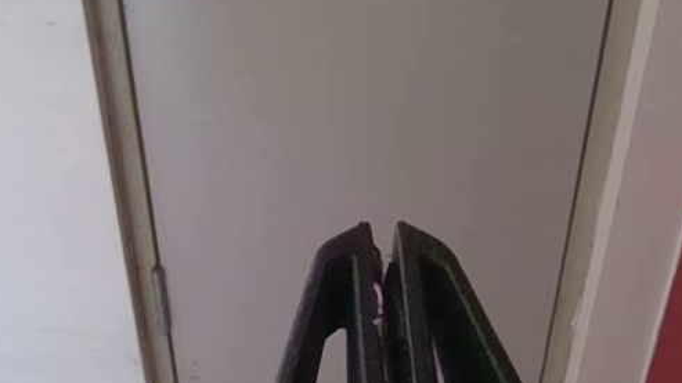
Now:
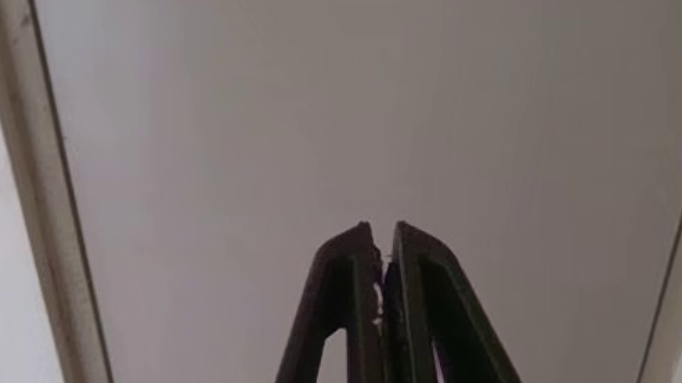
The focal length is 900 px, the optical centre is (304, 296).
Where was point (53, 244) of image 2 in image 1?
[112, 96]
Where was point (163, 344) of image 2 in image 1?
[195, 185]
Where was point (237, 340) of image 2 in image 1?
[253, 181]
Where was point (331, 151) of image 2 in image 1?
[326, 18]
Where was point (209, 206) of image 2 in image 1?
[233, 64]
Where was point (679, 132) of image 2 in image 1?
[590, 3]
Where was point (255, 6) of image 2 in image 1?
out of view
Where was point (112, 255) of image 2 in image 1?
[158, 106]
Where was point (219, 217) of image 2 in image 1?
[241, 74]
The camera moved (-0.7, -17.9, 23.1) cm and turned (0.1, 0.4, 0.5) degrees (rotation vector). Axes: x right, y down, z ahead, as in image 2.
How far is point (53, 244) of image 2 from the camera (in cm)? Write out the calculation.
In image 1: (112, 96)
Lens distortion: small
Without the rotation = (112, 96) rotated by (-0.1, -0.4, -0.5) degrees = (104, 99)
Disparity in y = 99 - 244 = -145 px
Pixels from centre = 99 - 296 = -197 px
Depth = (focal length * move down - pixels from centre * move ahead) / disparity = (900 * (-17.9) - (-197) * 23.1) / (-145) = (-16110 - (-4550.7)) / (-145) = -11559.3 / (-145) = 79.7 cm
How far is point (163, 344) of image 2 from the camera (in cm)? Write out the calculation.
In image 1: (195, 185)
Lens distortion: small
Without the rotation = (195, 185) rotated by (-0.1, -0.4, -0.5) degrees = (188, 187)
Disparity in y = 187 - 344 = -157 px
Pixels from centre = 187 - 296 = -109 px
Depth = (focal length * move down - pixels from centre * move ahead) / disparity = (900 * (-17.9) - (-109) * 23.1) / (-157) = (-16110 - (-2517.9)) / (-157) = -13592.1 / (-157) = 86.6 cm
